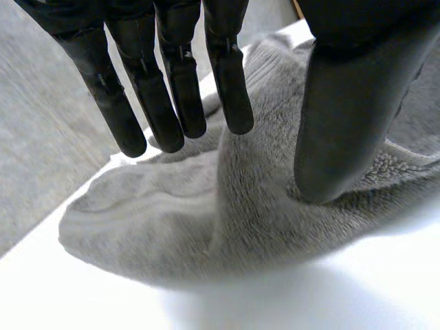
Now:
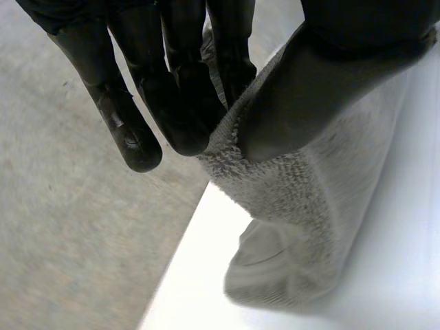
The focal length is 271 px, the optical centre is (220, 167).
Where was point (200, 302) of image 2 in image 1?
[47, 258]
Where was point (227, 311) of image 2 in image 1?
[66, 268]
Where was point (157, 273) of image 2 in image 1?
[24, 226]
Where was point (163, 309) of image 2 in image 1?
[10, 263]
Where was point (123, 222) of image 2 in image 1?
[0, 155]
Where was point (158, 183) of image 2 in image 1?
[63, 128]
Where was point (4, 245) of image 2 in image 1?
out of view
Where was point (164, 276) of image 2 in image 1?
[33, 230]
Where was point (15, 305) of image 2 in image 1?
out of view
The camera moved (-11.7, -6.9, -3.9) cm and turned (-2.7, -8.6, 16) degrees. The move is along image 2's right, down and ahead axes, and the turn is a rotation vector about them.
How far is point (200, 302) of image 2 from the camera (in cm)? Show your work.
Match in image 1: (47, 258)
Lens distortion: small
With the camera's turn undone = (47, 258) rotated by (2.7, 8.6, -16) degrees = (128, 273)
Shift in x = 128 - 200 = -72 px
Pixels from centre = 128 - 220 = -92 px
Depth = (focal length * move right - pixels from centre * move ahead) / shift = (271 * (-11.7) - (-92) * (-3.9)) / (-72) = (-3170.7 - 358.8) / (-72) = -3529.5 / (-72) = 49.0 cm
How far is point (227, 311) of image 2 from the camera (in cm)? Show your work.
Match in image 1: (66, 268)
Lens distortion: small
With the camera's turn undone = (66, 268) rotated by (2.7, 8.6, -16) degrees = (146, 278)
Shift in x = 146 - 227 = -81 px
Pixels from centre = 146 - 220 = -74 px
Depth = (focal length * move right - pixels from centre * move ahead) / shift = (271 * (-11.7) - (-74) * (-3.9)) / (-81) = (-3170.7 - 288.6) / (-81) = -3459.3 / (-81) = 42.7 cm
